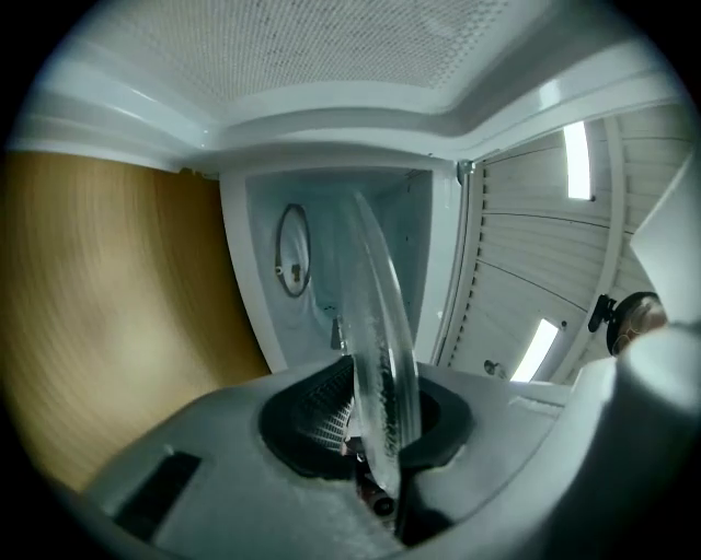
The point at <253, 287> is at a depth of 0.164 metres.
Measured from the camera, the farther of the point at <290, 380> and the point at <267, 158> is the point at <267, 158>.
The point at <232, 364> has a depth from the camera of 0.156 metres.
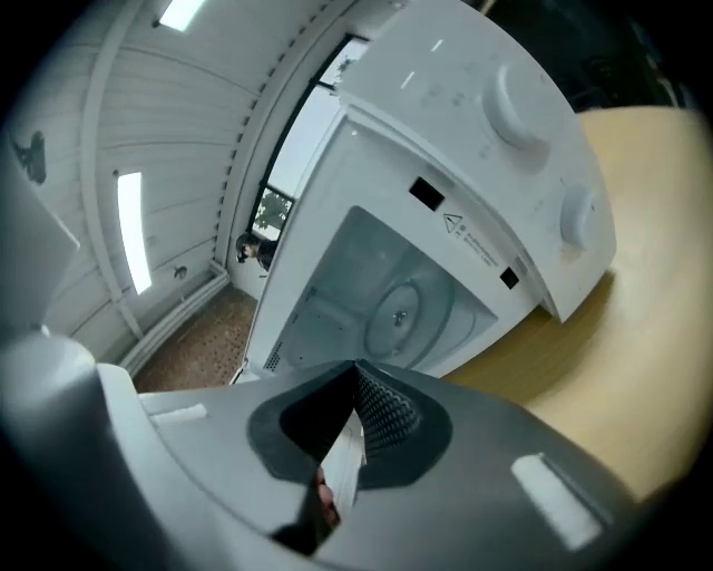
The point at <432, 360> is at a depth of 0.184 metres.
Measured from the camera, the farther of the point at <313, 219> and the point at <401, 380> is the point at <313, 219>.
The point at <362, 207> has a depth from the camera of 0.098 metres.
